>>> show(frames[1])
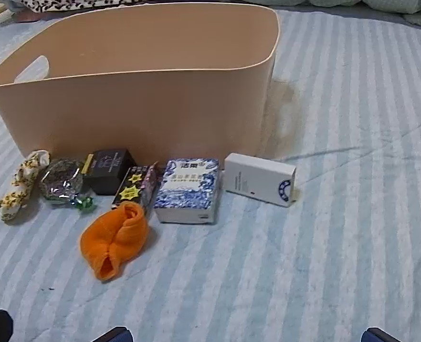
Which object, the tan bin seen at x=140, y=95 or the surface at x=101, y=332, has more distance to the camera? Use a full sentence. Between the tan bin seen at x=140, y=95 and the surface at x=101, y=332, the greater distance from the camera belongs to the tan bin seen at x=140, y=95.
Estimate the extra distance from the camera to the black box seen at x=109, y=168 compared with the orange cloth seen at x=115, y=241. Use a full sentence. Depth-wise, the black box seen at x=109, y=168 exceeds the orange cloth seen at x=115, y=241 by 2.0 in.
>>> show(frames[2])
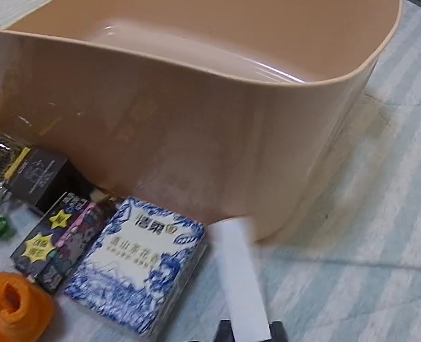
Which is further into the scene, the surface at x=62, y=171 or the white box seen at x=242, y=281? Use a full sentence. Of the surface at x=62, y=171 and the white box seen at x=242, y=281, the more distant from the viewpoint is the surface at x=62, y=171.
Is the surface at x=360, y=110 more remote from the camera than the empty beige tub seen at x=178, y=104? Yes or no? yes
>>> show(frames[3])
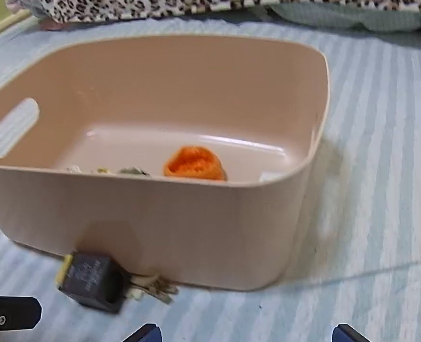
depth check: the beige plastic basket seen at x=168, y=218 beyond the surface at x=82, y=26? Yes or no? no
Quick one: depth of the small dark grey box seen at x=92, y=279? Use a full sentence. From the lens, the small dark grey box seen at x=92, y=279 is about 8.8 in away.
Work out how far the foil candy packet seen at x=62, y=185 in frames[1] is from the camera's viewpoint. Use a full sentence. The foil candy packet seen at x=62, y=185 in frames[1] is at a depth of 12.5 in.
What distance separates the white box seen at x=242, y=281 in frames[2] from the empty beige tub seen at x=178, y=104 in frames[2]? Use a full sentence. The segment joining the white box seen at x=242, y=281 in frames[2] and the empty beige tub seen at x=178, y=104 in frames[2] has a length of 2.7 in.
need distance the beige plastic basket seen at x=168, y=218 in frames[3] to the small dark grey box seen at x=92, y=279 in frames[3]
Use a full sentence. The distance separating the beige plastic basket seen at x=168, y=218 in frames[3] and the small dark grey box seen at x=92, y=279 in frames[3] is roughly 3.2 in.
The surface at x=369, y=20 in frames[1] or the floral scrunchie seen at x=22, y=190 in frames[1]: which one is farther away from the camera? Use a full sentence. Between the surface at x=369, y=20 in frames[1] and the floral scrunchie seen at x=22, y=190 in frames[1], the one lying at greater depth is the surface at x=369, y=20 in frames[1].
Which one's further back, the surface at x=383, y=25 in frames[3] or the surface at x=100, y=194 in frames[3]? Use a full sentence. Comparing the surface at x=383, y=25 in frames[3] with the surface at x=100, y=194 in frames[3], the object at greater depth is the surface at x=383, y=25 in frames[3].
